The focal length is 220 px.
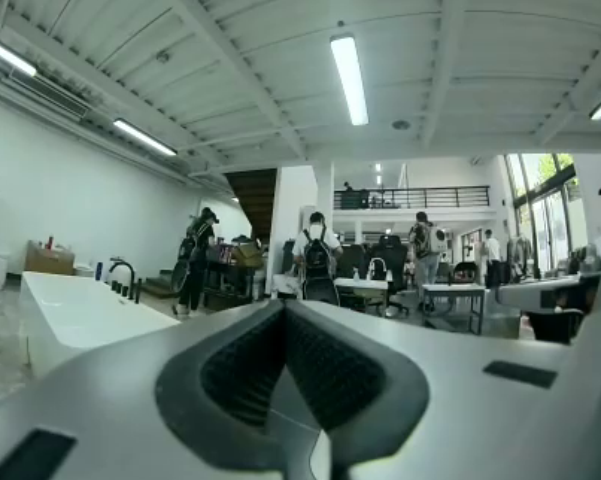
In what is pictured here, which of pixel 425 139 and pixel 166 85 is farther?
pixel 425 139

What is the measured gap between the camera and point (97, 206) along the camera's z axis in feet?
10.995

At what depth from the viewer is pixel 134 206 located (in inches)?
161.79

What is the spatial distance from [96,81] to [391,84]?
372.8 centimetres

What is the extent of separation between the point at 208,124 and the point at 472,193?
780.5 cm

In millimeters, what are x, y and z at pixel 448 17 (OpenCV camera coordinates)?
(1234, -1647, 1059)

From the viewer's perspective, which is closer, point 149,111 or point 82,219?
point 149,111

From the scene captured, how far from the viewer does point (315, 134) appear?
3.416 m

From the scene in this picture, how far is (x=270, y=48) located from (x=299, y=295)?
305.2 centimetres

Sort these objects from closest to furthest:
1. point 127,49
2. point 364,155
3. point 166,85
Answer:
point 127,49, point 166,85, point 364,155

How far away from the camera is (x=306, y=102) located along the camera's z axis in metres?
2.560

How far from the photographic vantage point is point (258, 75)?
6.854ft

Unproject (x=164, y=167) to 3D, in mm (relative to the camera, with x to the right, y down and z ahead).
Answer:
(-3057, -1523, 4352)

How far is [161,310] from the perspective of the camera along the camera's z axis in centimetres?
342.6

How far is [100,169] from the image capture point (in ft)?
10.669

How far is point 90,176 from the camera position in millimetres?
3085

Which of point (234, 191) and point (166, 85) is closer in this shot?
point (166, 85)

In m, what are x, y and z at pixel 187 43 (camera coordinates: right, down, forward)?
(-1.153, -1.948, 1.563)

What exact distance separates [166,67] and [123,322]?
2680 millimetres

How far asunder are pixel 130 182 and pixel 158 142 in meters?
1.529

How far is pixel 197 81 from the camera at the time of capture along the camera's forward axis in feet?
7.050

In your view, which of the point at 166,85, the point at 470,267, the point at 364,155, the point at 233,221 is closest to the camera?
the point at 166,85

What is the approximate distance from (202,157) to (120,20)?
125.55 inches
